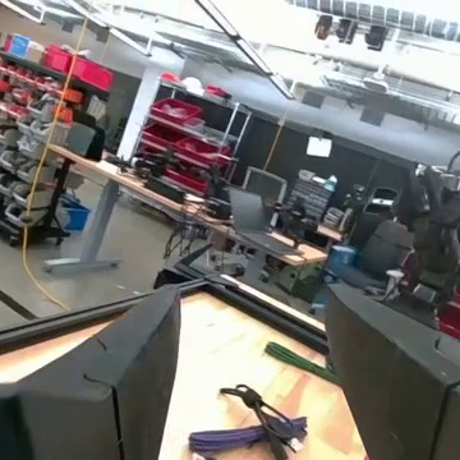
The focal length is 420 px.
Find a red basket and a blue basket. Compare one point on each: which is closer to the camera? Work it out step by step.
Red basket: at (165, 104), depth: about 537.6 cm
Blue basket: at (79, 212), depth: about 359.6 cm
Depths: 359.6 < 537.6
Closer to the camera: blue basket
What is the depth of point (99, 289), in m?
2.893
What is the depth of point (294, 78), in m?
5.216
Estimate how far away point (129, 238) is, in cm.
433.9
